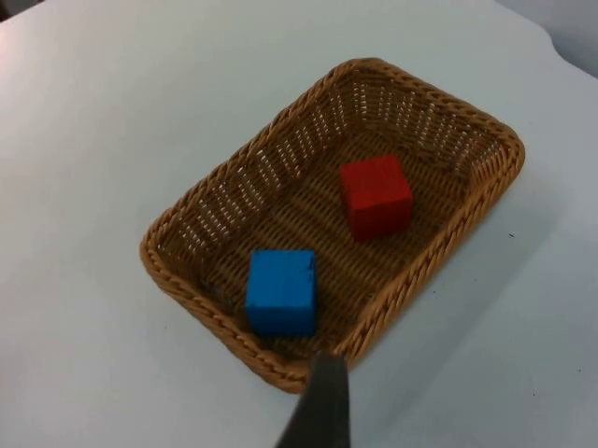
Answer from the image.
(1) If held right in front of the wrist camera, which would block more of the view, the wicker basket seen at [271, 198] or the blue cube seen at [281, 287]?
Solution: the wicker basket
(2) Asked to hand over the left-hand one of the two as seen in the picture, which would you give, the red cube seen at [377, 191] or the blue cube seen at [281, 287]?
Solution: the blue cube
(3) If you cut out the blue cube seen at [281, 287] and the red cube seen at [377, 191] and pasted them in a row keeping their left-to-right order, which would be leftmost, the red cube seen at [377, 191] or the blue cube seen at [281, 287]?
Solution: the blue cube
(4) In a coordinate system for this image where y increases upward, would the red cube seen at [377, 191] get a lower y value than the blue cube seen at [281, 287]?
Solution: no
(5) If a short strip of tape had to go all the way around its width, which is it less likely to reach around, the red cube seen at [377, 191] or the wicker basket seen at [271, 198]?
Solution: the wicker basket
